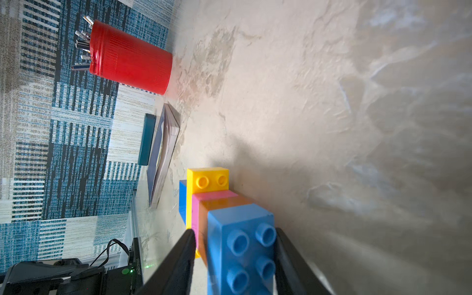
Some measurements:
Relative to my fingertips, how far to the side is the blue brick at 241,230 (millimeters)? Roughly is fine.
Roughly 3 millimetres to the right.
To have my jaws aim straight at the blue brick at 241,230, which way in my camera view: up or down?
Needs to go up.
Where along the depth axis is the blue brick at 241,230, counting from the camera (millimeters)? Roughly is fine.
The depth is 76 millimetres.
